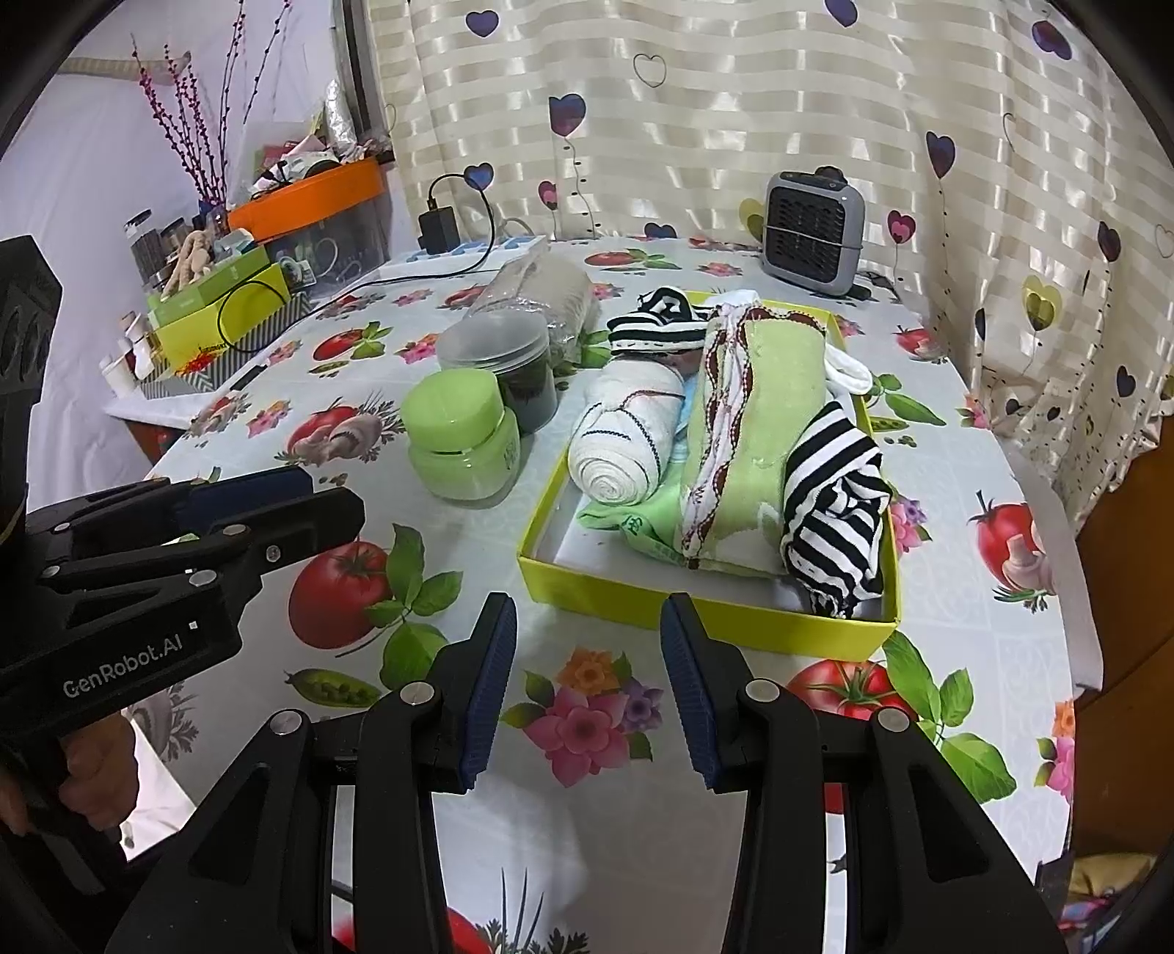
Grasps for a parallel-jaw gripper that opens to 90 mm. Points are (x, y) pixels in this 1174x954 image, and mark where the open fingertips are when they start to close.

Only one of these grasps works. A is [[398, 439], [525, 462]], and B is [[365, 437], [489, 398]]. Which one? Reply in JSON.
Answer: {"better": "A", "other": "slips"}

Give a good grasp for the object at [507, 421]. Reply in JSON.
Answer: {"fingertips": [[393, 465], [536, 429]]}

